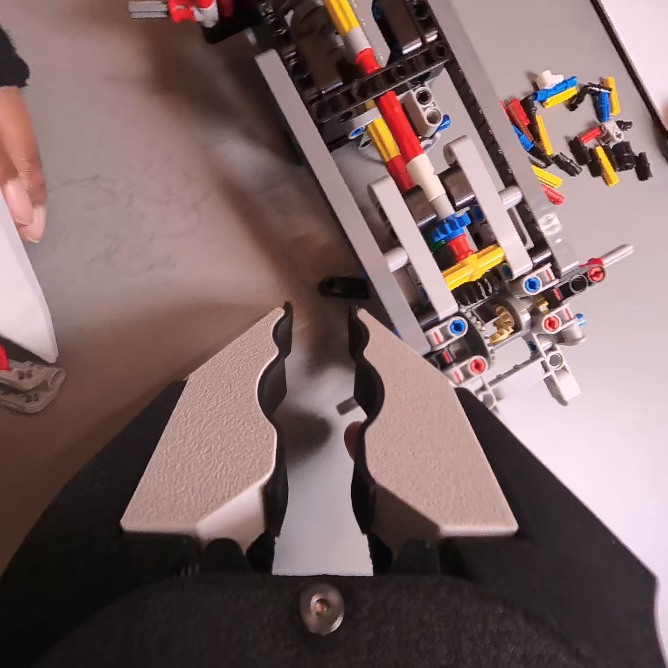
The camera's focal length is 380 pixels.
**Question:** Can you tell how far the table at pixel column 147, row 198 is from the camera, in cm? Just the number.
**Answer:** 15.7

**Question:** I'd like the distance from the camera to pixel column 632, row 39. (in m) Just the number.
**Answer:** 0.243

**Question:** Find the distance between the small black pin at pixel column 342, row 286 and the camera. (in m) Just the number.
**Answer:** 0.164

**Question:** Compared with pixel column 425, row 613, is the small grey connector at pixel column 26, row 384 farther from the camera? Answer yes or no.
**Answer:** yes

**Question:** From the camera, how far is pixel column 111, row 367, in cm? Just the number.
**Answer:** 14.3

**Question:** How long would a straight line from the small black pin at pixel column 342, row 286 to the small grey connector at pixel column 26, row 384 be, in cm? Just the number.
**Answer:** 12.3

